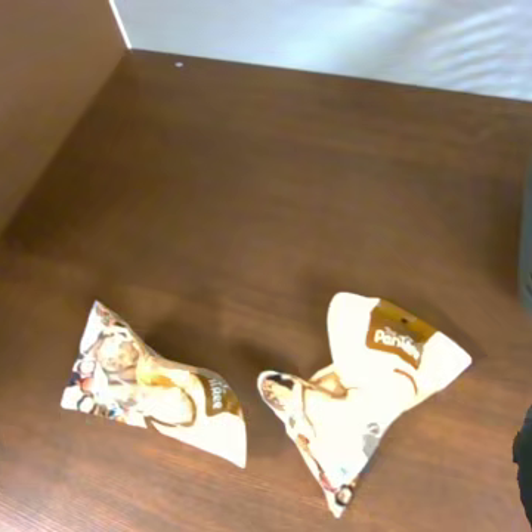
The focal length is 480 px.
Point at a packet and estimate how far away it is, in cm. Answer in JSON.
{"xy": [135, 389], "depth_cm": 48.4}
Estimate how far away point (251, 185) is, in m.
0.66
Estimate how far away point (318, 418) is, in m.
0.45
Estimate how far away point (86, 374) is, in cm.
50.6
